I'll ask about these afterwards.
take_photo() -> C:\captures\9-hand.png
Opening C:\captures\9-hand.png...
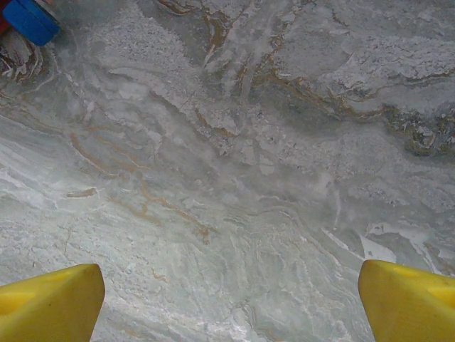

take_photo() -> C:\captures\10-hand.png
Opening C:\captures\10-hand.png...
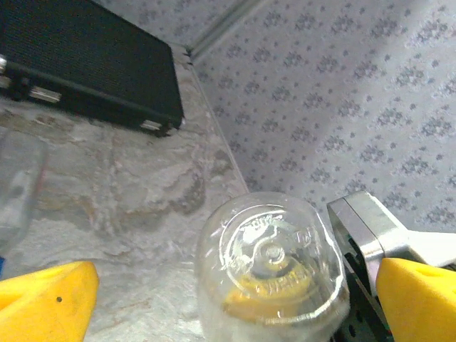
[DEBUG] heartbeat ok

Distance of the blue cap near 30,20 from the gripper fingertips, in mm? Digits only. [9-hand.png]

228

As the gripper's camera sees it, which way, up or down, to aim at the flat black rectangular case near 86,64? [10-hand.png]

up

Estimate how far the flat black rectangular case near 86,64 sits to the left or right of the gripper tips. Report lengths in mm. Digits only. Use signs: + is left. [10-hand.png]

+221

